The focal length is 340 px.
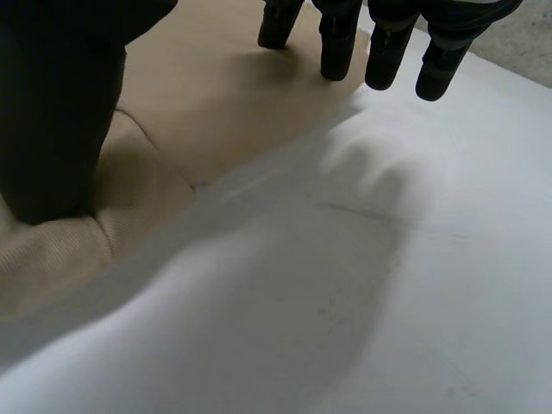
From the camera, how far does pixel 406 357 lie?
11.6 centimetres

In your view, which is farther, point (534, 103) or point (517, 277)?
point (534, 103)

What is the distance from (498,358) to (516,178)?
0.157 meters

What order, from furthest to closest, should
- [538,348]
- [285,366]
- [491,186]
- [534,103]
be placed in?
1. [534,103]
2. [491,186]
3. [538,348]
4. [285,366]

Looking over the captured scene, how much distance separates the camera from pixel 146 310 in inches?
4.31

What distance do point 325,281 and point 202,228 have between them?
53 mm

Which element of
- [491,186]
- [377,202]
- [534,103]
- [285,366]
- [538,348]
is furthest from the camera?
[534,103]

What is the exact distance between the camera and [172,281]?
118 mm

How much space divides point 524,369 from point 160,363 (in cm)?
12.8

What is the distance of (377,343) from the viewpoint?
117 millimetres

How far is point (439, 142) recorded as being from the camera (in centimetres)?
24.4

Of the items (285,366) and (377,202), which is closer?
(285,366)

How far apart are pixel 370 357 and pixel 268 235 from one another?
0.059 m

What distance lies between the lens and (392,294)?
0.441 feet

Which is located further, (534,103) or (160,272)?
(534,103)

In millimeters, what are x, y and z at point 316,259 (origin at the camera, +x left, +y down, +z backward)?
(-18, 22, -139)

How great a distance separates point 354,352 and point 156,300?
6.8cm

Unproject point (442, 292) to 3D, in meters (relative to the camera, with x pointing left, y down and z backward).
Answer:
(-0.071, 0.037, -0.141)

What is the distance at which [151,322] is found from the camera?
10.7 cm

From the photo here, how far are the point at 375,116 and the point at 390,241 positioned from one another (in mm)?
126

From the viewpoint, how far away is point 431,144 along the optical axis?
0.239m

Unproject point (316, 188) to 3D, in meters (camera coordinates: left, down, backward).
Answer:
(-0.022, -0.008, -0.172)

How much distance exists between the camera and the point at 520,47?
491mm
